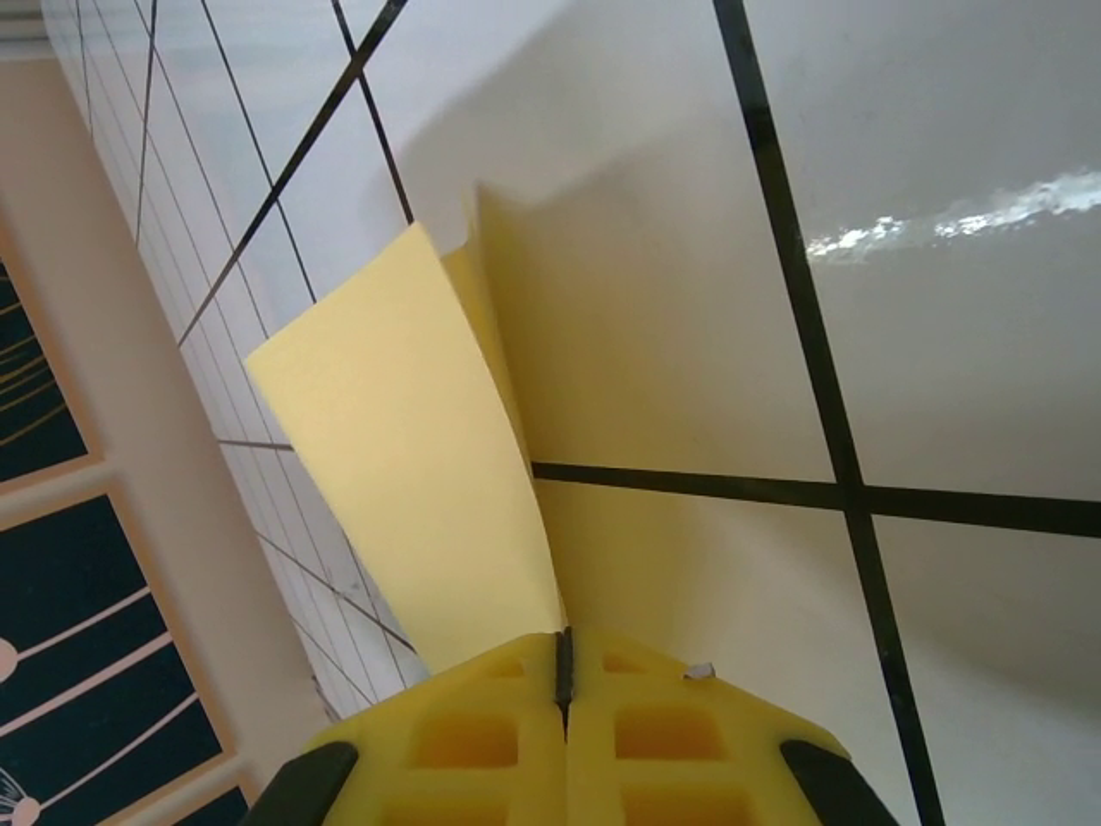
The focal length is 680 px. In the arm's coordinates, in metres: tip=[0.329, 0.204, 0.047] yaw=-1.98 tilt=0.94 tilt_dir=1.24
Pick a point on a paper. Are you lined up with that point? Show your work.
Paper: pixel (384, 394)
Where the gripper would land if it went straight down: (737, 562)
Gap right in the image ≈ -0.067 m
Gap up in the image ≈ 0.012 m
Image right, in the arm's axes = (cos(yaw), sin(yaw)) = (cos(-1.98), sin(-1.98)) = (-0.398, -0.917)
Image up, in the arm's axes = (-sin(yaw), cos(yaw)) = (0.917, -0.398)
Move = gap right × image right + gap up × image up = -0.067 × (-0.398, -0.917) + 0.012 × (0.917, -0.398) = (0.038, 0.057) m
Goal = tip + move = (0.329, 0.204) + (0.038, 0.057) = (0.367, 0.261) m
Length of the move = √(0.038² + 0.057²) = 0.069 m
Lined up (within 0.02 m)? 0.069 ≥ 0.02, so no
